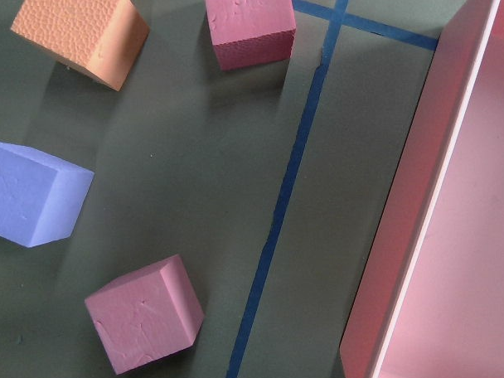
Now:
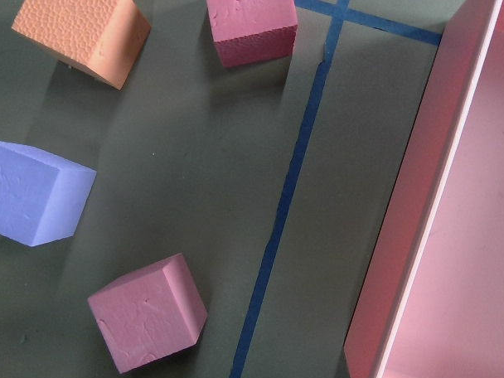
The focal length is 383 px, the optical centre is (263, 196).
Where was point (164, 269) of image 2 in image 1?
[161, 271]
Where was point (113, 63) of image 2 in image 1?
[112, 65]
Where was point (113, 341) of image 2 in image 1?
[110, 343]
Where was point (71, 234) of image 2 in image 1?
[68, 235]
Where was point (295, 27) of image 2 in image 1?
[293, 31]
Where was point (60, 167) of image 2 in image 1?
[58, 169]
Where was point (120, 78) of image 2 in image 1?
[119, 79]
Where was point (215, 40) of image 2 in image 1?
[214, 43]
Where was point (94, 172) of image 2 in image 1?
[92, 174]
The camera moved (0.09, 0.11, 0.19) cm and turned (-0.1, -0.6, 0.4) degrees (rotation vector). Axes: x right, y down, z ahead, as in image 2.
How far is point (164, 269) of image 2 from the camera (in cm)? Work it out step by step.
Match in image 1: (161, 271)
Lens distortion: small
Corrected for the turn = (161, 271) rotated by (0.1, 0.6, -0.4) degrees = (166, 271)
Disparity in x = 166 - 164 = 2 px, too small to triangulate
Depth ≈ 27.3 cm
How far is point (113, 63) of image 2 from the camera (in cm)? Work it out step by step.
Match in image 1: (112, 65)
Lens distortion: small
Corrected for the turn = (112, 65) rotated by (0.1, 0.6, -0.4) degrees = (116, 66)
Disparity in x = 116 - 113 = 3 px, too small to triangulate
Depth ≈ 29.5 cm
